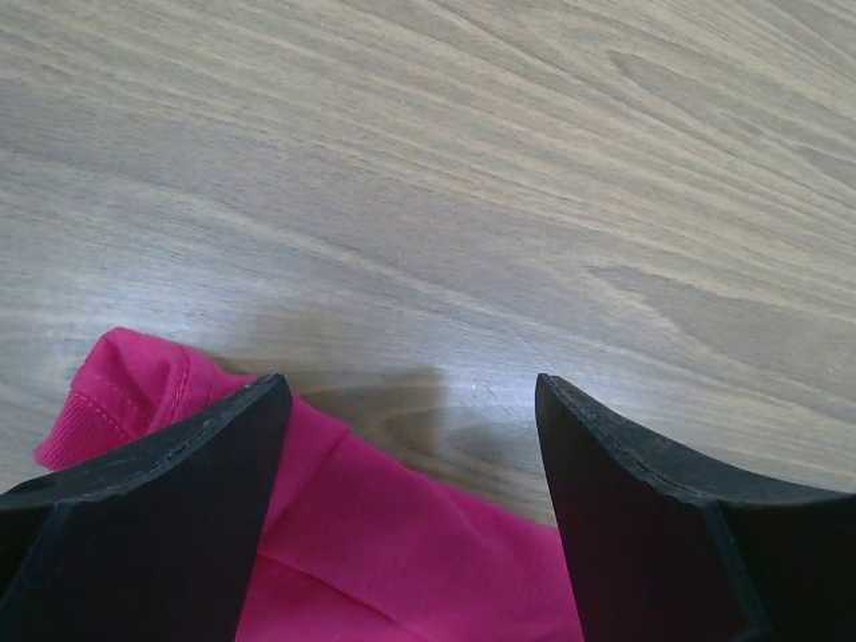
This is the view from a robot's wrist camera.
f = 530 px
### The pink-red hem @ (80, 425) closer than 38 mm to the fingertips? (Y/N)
N.

